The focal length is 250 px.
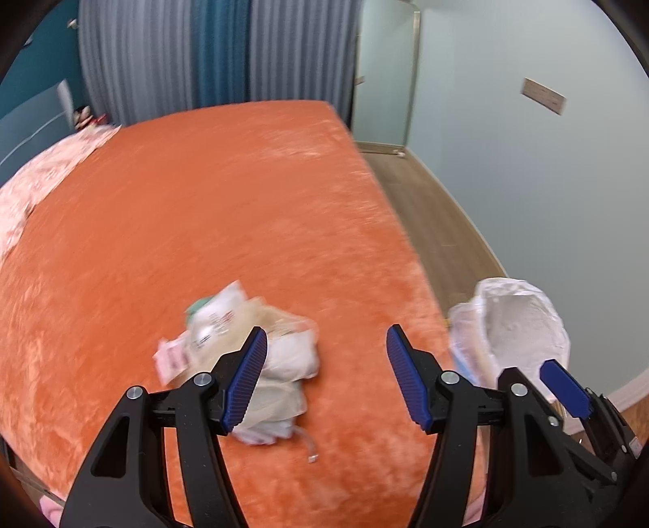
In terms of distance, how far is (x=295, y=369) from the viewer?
0.250 metres

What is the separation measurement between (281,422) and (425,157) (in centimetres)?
193.4

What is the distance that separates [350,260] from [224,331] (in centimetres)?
23.7

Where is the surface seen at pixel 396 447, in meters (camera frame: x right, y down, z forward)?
(0.083, 0.215, 0.225)

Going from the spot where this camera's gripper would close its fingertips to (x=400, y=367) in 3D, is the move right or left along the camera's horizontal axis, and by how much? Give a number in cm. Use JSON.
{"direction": "right", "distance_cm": 3.2}

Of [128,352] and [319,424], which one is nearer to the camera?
[319,424]

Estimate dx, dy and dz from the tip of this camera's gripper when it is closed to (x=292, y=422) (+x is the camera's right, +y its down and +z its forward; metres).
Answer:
(-0.034, 0.129, 0.089)

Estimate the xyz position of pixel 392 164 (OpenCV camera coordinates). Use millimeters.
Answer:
(529, -784, 1811)

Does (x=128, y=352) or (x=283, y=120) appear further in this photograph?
(x=283, y=120)

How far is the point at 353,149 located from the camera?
75.2cm

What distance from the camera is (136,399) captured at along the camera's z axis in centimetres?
5.7

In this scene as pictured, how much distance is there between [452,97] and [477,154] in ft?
1.524

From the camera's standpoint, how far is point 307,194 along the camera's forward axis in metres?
0.545

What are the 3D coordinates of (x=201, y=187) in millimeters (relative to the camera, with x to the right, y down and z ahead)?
(-314, -195, 560)

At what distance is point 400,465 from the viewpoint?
20.9 centimetres

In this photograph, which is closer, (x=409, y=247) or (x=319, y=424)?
(x=319, y=424)

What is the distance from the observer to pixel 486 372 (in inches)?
10.18

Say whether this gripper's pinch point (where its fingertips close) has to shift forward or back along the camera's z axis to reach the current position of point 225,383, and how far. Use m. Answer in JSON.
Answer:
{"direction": "back", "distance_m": 0.054}

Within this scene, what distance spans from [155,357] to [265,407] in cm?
19.3

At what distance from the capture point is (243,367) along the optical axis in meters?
0.087

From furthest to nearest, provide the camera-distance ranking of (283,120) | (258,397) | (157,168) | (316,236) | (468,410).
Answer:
(283,120) > (157,168) > (316,236) > (258,397) > (468,410)

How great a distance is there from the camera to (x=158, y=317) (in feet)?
1.041

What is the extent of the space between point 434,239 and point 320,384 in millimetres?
1172

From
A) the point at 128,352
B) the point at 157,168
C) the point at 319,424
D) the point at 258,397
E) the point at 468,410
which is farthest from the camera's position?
the point at 157,168

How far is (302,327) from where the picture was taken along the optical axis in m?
0.286

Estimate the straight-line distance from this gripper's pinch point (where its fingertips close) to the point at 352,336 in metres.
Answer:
0.211

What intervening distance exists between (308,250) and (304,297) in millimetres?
98
